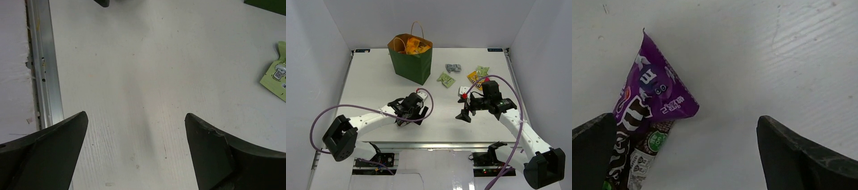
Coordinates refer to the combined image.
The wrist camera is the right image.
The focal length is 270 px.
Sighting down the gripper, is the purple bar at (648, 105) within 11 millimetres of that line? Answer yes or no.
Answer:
no
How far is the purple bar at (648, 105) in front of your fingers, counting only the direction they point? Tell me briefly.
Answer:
17 millimetres.
